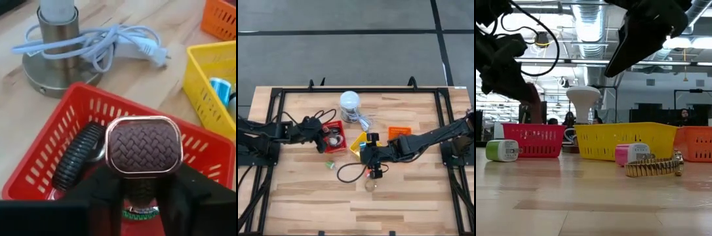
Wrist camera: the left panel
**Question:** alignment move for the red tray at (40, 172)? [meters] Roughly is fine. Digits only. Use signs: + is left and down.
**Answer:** 0.08, 0.04

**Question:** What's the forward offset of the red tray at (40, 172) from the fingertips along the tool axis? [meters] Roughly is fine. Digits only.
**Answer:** 0.05

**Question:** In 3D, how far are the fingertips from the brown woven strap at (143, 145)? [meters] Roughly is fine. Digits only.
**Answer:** 0.04

